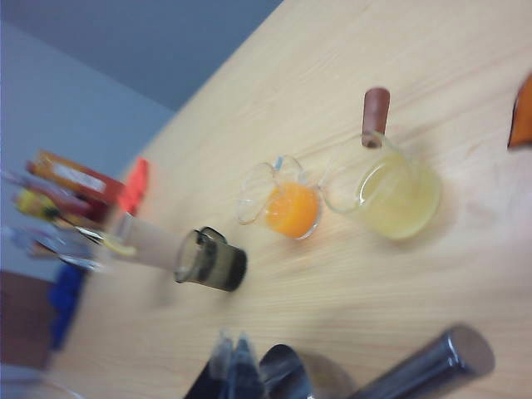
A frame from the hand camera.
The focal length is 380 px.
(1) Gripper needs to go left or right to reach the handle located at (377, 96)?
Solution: right
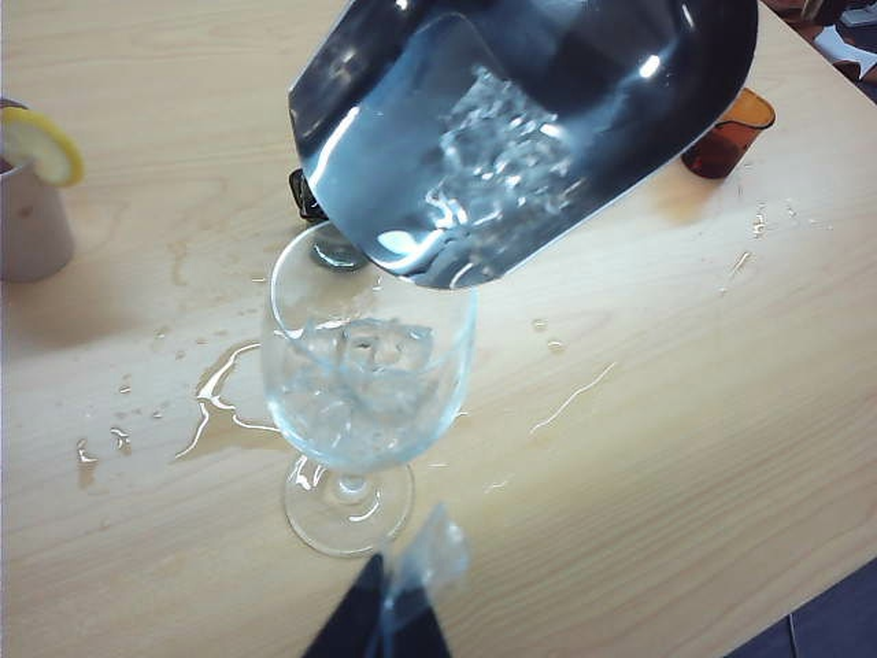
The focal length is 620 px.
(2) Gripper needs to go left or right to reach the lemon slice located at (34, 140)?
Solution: left
